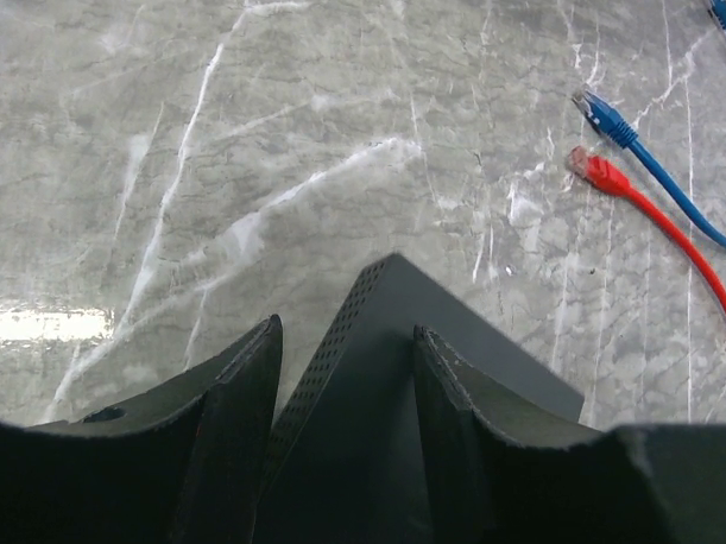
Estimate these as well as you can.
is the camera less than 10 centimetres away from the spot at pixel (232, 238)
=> no
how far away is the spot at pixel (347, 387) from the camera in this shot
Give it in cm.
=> 14.4 centimetres
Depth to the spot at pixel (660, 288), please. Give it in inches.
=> 10.5 inches
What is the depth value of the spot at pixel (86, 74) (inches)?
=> 5.9 inches
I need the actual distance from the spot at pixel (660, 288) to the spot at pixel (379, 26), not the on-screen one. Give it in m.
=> 0.212 metres
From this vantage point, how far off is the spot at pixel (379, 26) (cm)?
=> 21.5 centimetres
